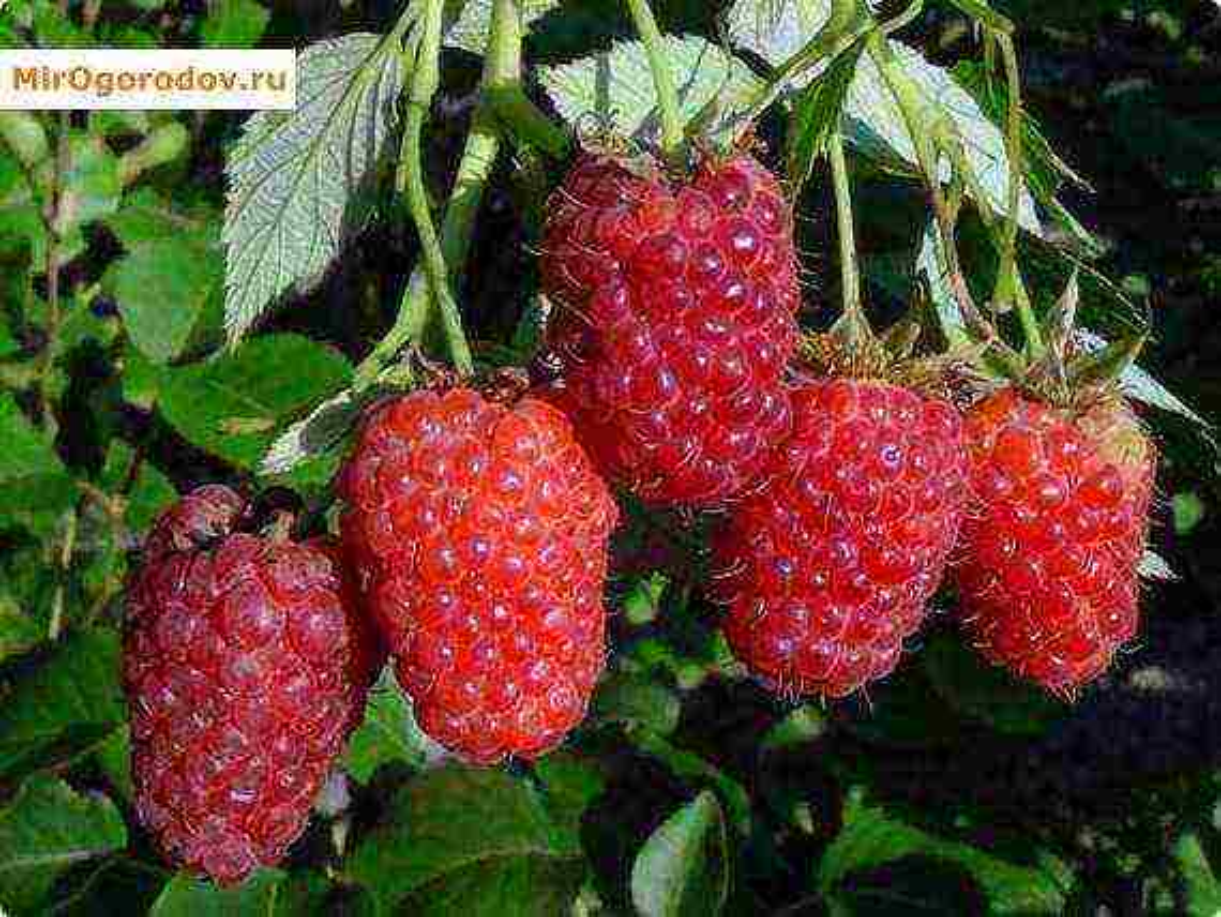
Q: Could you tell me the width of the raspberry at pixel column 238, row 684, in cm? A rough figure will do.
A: 2
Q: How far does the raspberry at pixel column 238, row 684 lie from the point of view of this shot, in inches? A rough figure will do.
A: 10
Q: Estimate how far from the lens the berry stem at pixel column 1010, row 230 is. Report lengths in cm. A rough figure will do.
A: 26
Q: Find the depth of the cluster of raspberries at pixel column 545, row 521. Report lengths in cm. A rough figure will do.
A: 24
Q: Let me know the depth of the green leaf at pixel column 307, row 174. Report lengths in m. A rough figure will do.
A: 0.28
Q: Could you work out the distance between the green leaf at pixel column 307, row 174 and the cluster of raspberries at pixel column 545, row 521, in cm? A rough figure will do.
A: 5
